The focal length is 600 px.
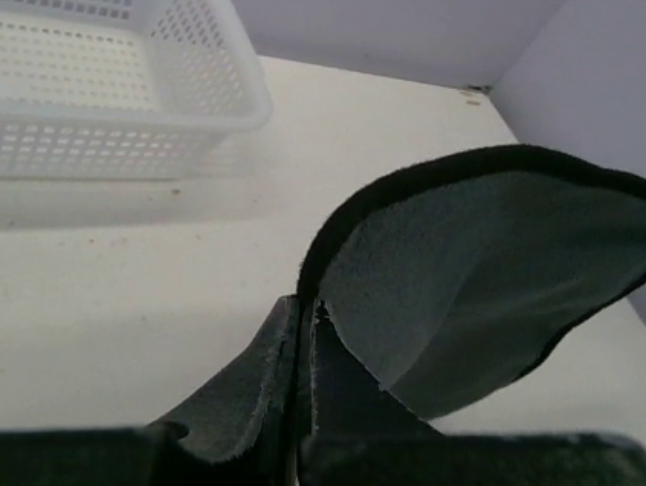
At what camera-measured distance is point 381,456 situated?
1.32 inches

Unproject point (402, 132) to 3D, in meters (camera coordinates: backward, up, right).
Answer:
(-0.715, 0.135, 0.096)

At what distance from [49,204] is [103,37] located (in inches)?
8.23

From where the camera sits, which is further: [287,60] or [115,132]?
[287,60]

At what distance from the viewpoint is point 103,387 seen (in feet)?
1.233

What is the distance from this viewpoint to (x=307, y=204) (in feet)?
1.843

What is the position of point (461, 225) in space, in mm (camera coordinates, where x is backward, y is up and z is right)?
(-194, 6, 46)

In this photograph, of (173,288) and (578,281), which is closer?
(578,281)

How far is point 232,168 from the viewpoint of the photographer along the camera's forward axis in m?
0.543

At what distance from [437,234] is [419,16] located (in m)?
0.629

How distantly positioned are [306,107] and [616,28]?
445mm

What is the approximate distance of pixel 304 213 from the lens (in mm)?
552

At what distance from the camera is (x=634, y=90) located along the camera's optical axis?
0.749 meters

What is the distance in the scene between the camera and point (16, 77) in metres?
0.485

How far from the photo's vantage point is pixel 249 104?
1.483 feet

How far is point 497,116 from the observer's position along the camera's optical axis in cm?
85.8

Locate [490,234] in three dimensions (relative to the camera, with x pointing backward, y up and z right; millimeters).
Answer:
(-213, 3, 60)

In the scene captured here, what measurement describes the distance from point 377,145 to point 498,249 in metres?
0.460

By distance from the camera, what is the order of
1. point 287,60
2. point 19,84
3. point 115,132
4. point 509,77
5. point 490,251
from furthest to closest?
point 509,77 → point 287,60 → point 19,84 → point 115,132 → point 490,251

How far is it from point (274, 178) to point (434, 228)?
0.390 metres

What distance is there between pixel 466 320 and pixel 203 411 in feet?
0.687

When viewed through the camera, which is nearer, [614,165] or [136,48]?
[136,48]

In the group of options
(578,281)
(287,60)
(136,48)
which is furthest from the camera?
(287,60)
